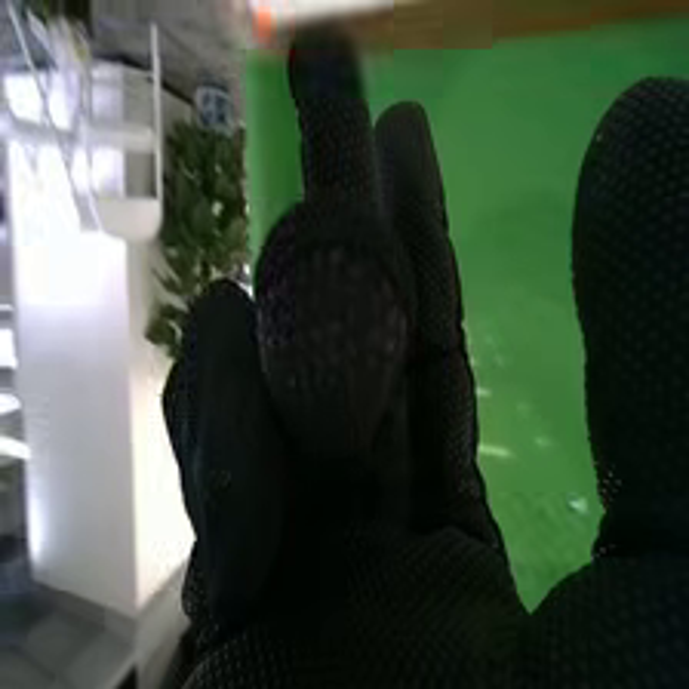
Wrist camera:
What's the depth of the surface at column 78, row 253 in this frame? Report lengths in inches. Depth: 93.0in.
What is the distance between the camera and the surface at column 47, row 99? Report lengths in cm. The surface at column 47, row 99 sits about 219.4cm away.
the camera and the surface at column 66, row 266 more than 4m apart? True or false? false
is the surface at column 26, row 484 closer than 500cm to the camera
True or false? true
